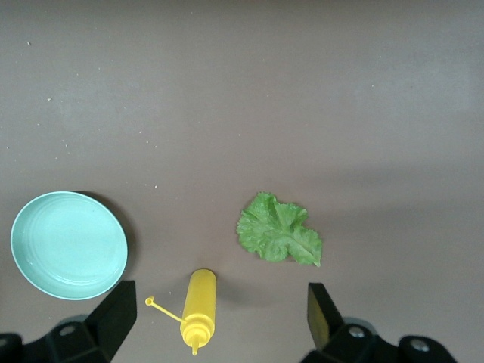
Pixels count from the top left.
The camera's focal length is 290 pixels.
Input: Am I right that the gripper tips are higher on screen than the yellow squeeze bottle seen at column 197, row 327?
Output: Yes.
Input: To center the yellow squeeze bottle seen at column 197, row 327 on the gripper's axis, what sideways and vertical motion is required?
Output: Translate 4.9 cm left and 16.0 cm down.
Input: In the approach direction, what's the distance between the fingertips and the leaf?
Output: Around 34.4 cm forward.
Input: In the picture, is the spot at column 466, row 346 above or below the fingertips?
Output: In the picture, the spot at column 466, row 346 is below the fingertips.
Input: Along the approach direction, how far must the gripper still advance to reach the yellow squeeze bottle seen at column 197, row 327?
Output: Around 21.2 cm forward.
